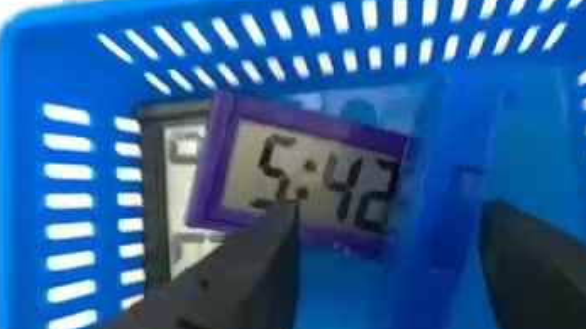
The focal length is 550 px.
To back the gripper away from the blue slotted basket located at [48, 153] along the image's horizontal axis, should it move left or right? Right.
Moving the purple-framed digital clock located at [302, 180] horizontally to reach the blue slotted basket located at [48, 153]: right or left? Left.
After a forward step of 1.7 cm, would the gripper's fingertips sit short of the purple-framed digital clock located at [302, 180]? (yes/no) Yes.
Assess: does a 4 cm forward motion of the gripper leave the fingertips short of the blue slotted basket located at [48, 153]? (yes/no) No.
